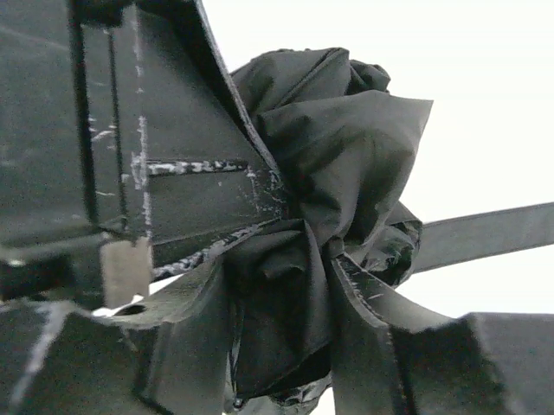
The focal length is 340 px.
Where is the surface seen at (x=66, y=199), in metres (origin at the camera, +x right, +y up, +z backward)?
(-0.039, 0.002, -0.062)

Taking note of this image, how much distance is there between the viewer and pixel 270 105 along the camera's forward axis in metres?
0.148

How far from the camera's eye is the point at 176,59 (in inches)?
3.60

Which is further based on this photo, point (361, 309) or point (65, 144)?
point (361, 309)

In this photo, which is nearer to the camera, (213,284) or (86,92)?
(86,92)

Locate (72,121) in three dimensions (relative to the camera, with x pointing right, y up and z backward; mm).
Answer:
(-38, 16, -63)

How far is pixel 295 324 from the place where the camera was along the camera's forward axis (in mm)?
123

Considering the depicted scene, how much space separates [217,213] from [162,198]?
19 mm

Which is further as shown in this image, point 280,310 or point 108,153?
point 280,310

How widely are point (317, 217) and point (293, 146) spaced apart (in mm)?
31

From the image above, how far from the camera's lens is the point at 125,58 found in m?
0.071

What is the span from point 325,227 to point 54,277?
9.8cm

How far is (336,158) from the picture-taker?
13.8 centimetres

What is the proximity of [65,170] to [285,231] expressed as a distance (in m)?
0.084

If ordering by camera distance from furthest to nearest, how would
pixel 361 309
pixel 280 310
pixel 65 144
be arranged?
pixel 280 310 → pixel 361 309 → pixel 65 144

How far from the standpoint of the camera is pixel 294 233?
13.4 cm

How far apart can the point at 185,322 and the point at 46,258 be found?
0.030 m

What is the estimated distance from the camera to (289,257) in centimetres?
12.9

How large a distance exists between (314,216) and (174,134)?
6.9 cm

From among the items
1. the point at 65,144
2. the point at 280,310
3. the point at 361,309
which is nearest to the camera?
the point at 65,144

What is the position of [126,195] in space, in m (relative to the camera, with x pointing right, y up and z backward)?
(-0.032, 0.003, -0.072)

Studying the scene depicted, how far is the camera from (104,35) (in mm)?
67

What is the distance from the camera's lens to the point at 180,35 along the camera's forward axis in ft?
0.296
